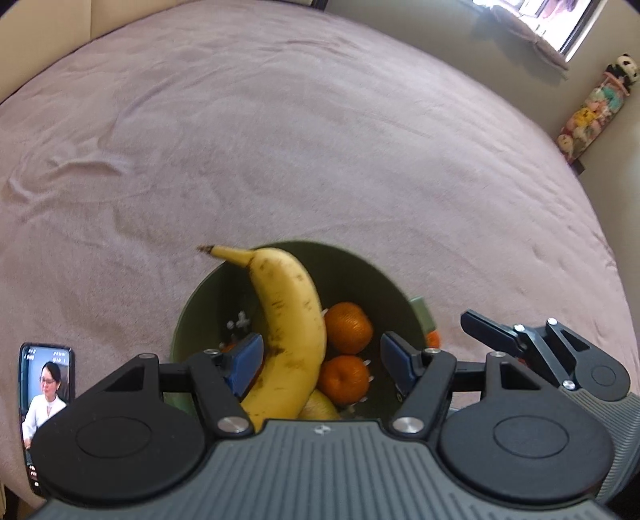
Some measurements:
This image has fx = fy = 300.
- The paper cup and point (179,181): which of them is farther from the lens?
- This image doesn't seem to have a paper cup in it.
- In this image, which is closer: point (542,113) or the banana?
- the banana
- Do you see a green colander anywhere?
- yes
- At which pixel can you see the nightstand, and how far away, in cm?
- I'd need a view that shows the nightstand, and this one doesn't.
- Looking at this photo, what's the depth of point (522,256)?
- 46.3 cm
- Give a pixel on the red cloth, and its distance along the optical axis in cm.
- I can't spot any red cloth.
